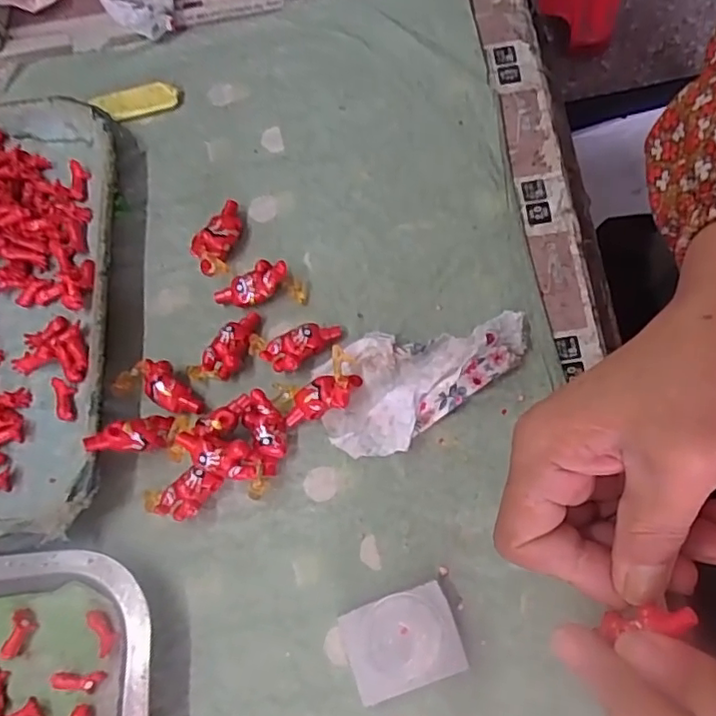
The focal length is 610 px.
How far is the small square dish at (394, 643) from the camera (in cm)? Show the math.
Edges: (347, 663), (455, 623)
True size ≈ 5.3 cm
Size in the image = √((455 − 347)² + (663 − 623)²) = 115 px
Distance = focal length × true size / size in the image = 610 × 5.3 / 115 = 28.1 cm
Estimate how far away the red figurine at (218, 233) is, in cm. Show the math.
Edges: (244, 216), (199, 264)
True size ≈ 3.6 cm
Size in the image = √((244 − 199)² + (264 − 216)²) = 66 px
Distance = focal length × true size / size in the image = 610 × 3.6 / 66 = 33.3 cm
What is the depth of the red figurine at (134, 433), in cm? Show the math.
Edges: (83, 444), (171, 430)
True size ≈ 4.4 cm
Size in the image = √((171 − 83)² + (444 − 430)²) = 89 px
Distance = focal length × true size / size in the image = 610 × 4.4 / 89 = 30.2 cm
